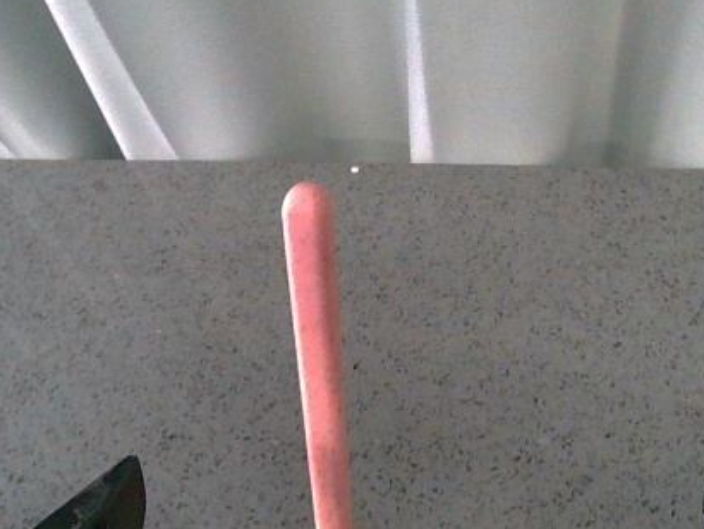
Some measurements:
From where this photo was taken, how far away is the spot at <528, 261>?
a: 354.3cm b: 36.1cm c: 165.5cm d: 77.3cm
b: 36.1cm
Of the spot at <254, 103> and the spot at <603, 36>, which lies nearer to the camera?
a: the spot at <603, 36> b: the spot at <254, 103>
a: the spot at <603, 36>
Find the depth of the spot at <625, 323>.
a: 16.6cm b: 32.7cm
b: 32.7cm
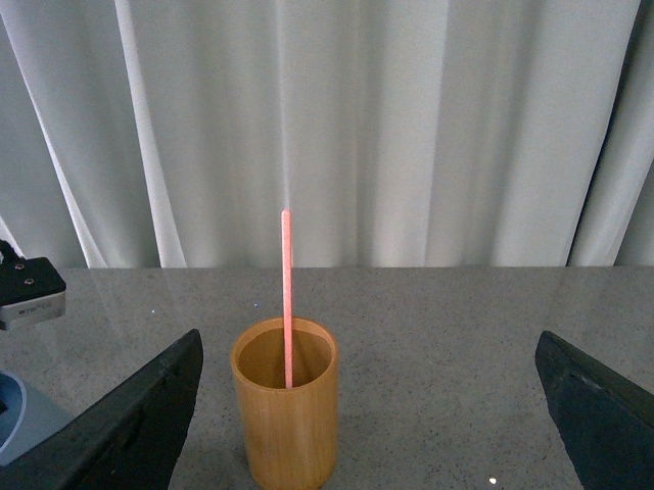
From where this photo was taken, how far away is the spot at <446, 227>?
a: 37.2cm b: 62.3cm
b: 62.3cm
Of the spot at <331, 362> and the spot at <393, 425>, which lies nearer to the camera?
a: the spot at <331, 362> b: the spot at <393, 425>
a: the spot at <331, 362>
Find the depth of the spot at <553, 289>.
a: 59.8cm b: 32.4cm
a: 59.8cm
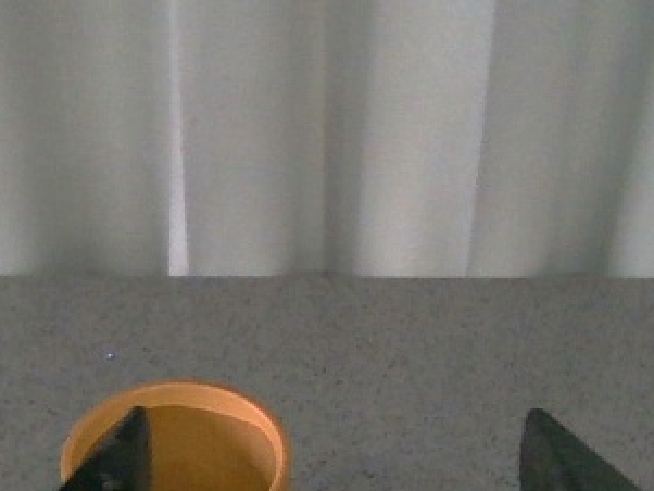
From where this photo was taken, how far away is the spot at <53, 227>?
a: 40.2cm b: 64.7cm
b: 64.7cm
Find the depth of the spot at <240, 266>.
a: 17.4cm b: 65.7cm c: 33.8cm
b: 65.7cm
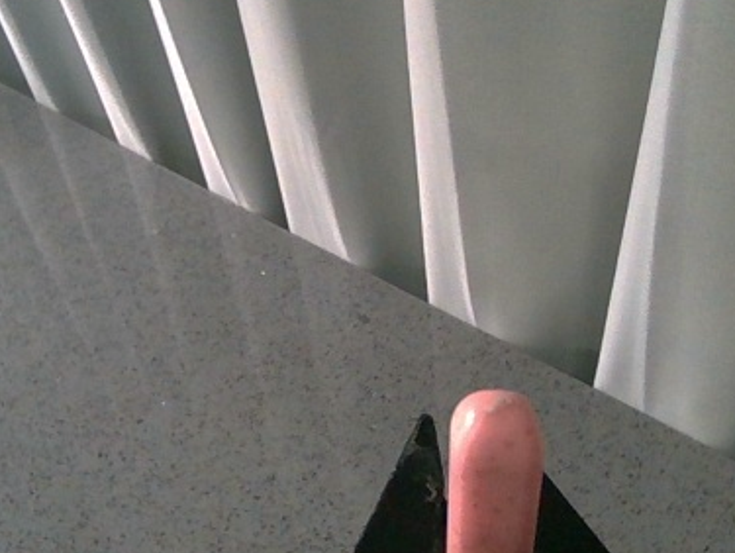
From where this photo was taken, how far away is the spot at <375, 399>?
a: 221.7cm b: 49.8cm c: 105.1cm
b: 49.8cm
Find the depth of the spot at <187, 214>.
a: 68.4cm b: 100.9cm c: 148.8cm
a: 68.4cm
